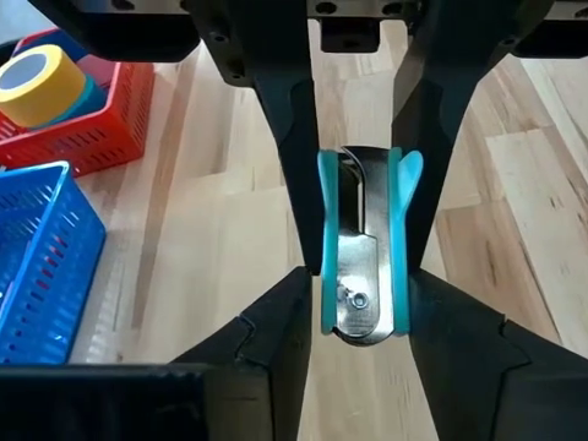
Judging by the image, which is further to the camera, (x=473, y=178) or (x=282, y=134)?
(x=473, y=178)

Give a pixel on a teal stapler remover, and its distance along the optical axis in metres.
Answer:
[357,276], 0.100 metres

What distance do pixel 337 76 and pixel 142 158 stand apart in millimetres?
171

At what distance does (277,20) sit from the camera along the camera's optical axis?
97mm

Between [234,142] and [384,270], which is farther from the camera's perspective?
[234,142]

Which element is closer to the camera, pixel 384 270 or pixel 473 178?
pixel 384 270

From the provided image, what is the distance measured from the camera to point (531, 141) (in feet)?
0.777

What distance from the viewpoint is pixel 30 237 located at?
0.303m

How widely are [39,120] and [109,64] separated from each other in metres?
0.085

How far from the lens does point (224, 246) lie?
258 mm

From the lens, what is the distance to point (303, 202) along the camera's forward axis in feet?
0.351

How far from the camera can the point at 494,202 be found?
22.1cm

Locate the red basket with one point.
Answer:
(113, 123)

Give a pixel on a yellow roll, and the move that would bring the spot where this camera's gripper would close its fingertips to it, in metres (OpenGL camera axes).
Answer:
(34, 80), offset (-0.196, 0.117, -0.178)

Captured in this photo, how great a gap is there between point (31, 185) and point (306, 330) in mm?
250

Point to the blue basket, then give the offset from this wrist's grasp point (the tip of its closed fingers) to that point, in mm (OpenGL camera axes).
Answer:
(3, 245), offset (-233, 2, -199)

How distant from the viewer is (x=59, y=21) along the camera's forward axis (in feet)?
0.406

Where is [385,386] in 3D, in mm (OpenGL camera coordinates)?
(44, -79, -185)

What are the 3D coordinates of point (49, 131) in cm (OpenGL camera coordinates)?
(-17.0, 6.2, -28.9)

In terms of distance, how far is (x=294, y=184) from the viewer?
107 millimetres

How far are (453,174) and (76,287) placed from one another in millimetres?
245
